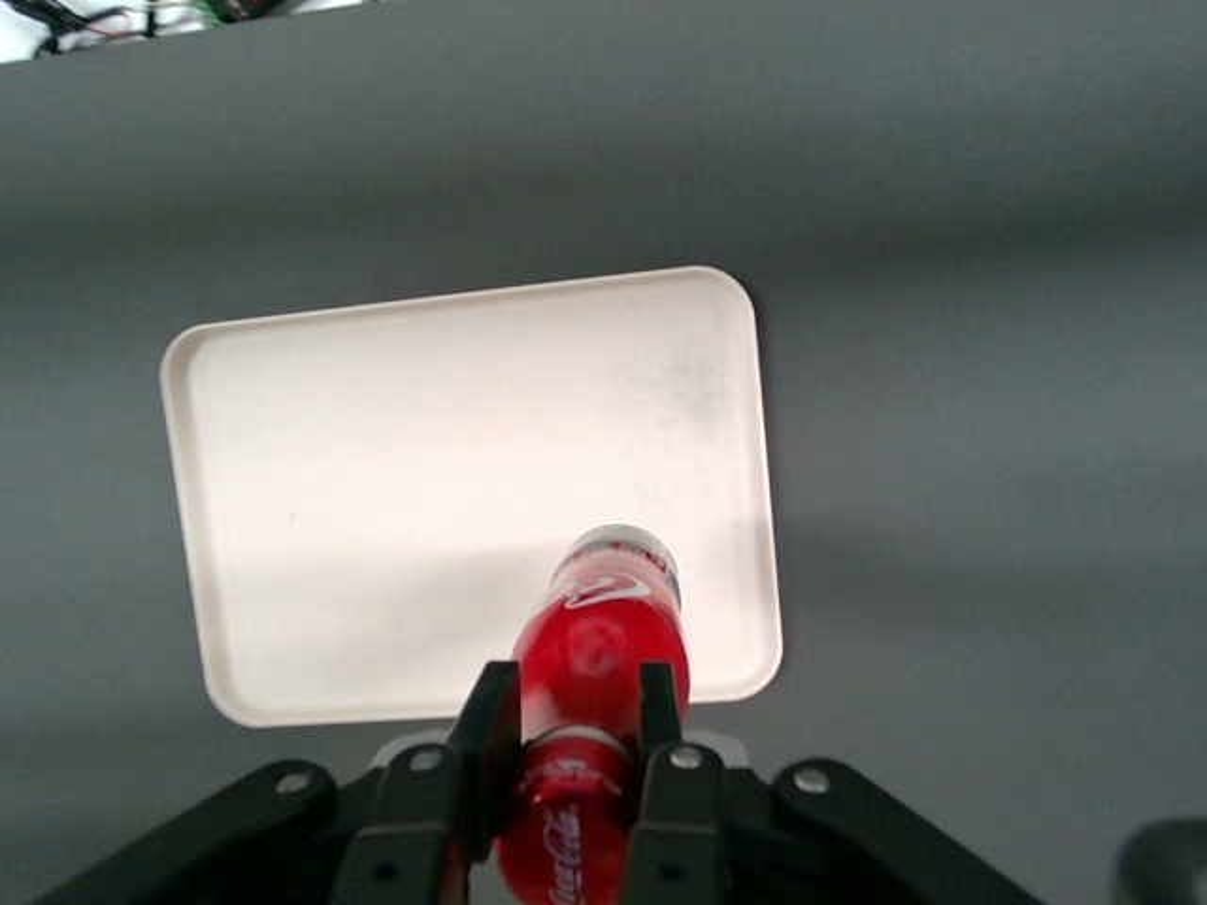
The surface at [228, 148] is 0.0 in above the work surface.
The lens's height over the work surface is 17.7 in.
